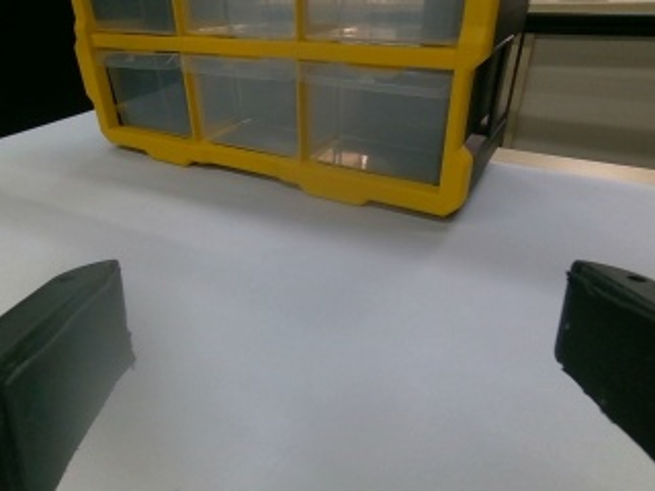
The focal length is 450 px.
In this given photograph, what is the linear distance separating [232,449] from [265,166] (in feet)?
0.857

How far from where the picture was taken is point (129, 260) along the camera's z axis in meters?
0.291

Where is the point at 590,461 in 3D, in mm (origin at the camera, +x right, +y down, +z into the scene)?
(100, 83, 176)

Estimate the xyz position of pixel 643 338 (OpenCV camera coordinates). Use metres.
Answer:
(0.053, 0.016, 0.077)

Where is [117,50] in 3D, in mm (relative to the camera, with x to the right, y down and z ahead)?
(-204, -190, 419)

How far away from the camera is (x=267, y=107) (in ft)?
1.229

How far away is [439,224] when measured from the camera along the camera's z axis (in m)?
0.335

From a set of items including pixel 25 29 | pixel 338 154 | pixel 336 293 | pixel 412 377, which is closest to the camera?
pixel 412 377

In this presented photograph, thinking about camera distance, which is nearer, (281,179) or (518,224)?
(518,224)

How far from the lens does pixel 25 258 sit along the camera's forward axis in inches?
11.56

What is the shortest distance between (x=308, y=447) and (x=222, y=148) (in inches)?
11.82

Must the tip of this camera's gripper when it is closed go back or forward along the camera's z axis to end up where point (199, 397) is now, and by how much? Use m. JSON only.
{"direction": "forward", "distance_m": 0.085}

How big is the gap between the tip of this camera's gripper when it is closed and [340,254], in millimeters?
186

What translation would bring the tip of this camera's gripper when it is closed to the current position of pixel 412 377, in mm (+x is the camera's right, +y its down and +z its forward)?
(37, 55, 97)

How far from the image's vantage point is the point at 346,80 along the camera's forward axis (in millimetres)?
317

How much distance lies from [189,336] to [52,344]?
0.174 m

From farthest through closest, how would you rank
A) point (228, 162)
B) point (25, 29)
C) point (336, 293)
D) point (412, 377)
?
point (25, 29), point (228, 162), point (336, 293), point (412, 377)

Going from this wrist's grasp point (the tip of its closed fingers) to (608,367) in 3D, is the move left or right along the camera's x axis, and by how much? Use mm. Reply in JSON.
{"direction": "right", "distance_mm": 50}

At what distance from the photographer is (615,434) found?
0.610 ft

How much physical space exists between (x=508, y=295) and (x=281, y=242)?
0.487ft

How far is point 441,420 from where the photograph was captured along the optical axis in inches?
7.49

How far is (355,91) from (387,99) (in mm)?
26

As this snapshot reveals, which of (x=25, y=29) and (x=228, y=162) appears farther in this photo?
(x=25, y=29)

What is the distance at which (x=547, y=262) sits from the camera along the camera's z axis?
0.957ft

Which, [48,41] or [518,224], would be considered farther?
[48,41]

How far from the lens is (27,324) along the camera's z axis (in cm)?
6.3

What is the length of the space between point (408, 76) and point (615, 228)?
0.183 m
